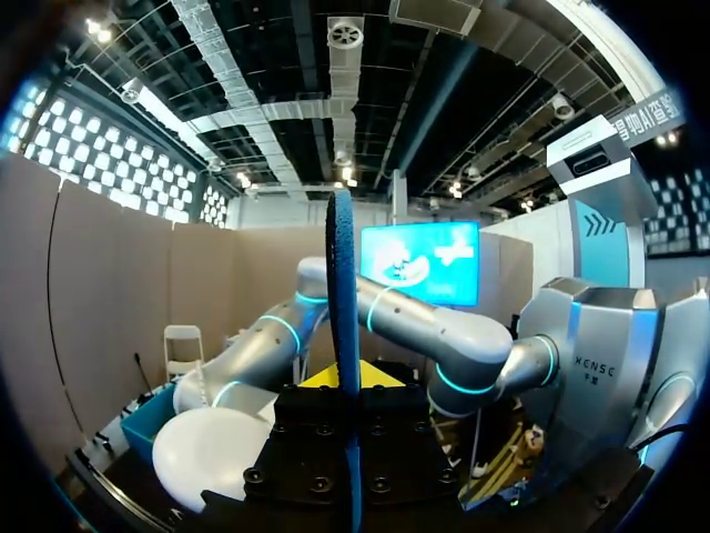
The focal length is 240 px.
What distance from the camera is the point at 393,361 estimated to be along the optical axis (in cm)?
220.7

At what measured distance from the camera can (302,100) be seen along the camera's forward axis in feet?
11.578

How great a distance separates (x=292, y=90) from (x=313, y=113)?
0.717 m

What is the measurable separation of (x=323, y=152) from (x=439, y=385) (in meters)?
6.735

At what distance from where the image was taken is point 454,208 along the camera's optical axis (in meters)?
7.528

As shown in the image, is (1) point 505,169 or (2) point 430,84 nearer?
(2) point 430,84

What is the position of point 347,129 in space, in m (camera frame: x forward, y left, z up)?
(4.483, 0.122, 3.130)

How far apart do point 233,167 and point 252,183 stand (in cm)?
129.2

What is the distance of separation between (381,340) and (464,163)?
5.985 metres

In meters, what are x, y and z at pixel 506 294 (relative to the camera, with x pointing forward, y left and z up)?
(2.207, -1.702, -0.254)

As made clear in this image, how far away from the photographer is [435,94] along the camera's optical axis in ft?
11.067

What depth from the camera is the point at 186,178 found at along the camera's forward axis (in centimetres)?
529.6

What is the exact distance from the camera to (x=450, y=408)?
342mm

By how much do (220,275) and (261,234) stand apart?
2.357 feet

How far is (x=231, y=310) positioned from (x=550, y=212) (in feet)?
13.748

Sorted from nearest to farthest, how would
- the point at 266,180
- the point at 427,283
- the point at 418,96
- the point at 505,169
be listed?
the point at 427,283 < the point at 418,96 < the point at 505,169 < the point at 266,180

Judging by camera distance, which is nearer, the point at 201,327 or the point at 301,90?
the point at 201,327

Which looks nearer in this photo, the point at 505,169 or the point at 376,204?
the point at 505,169

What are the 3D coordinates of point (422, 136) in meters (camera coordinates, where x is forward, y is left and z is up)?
(4.490, -1.547, 3.056)

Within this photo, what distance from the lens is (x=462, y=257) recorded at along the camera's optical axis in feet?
5.362

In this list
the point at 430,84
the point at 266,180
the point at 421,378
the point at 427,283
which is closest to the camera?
the point at 427,283

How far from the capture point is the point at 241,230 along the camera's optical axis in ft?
8.645

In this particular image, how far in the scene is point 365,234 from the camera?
2.099 m
